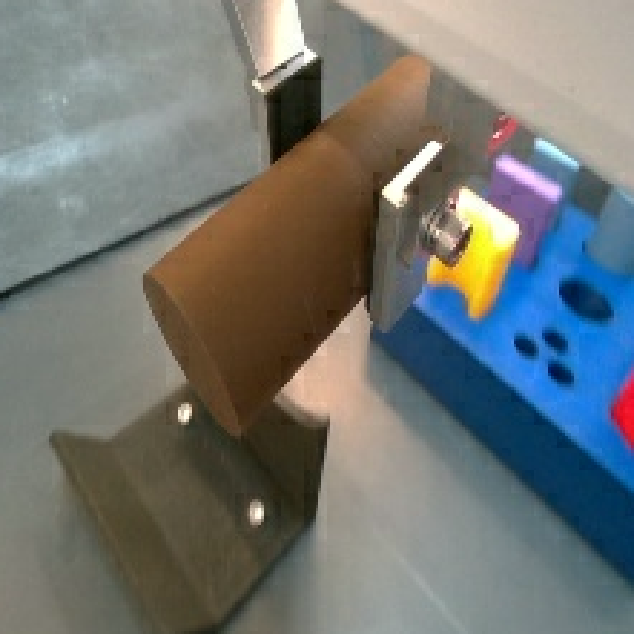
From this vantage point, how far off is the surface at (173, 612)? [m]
0.216 meters
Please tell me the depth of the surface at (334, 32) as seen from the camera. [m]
0.603 meters
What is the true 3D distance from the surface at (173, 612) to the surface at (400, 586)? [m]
0.129 meters
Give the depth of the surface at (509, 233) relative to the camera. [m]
0.310 meters
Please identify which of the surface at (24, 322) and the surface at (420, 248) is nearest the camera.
the surface at (420, 248)
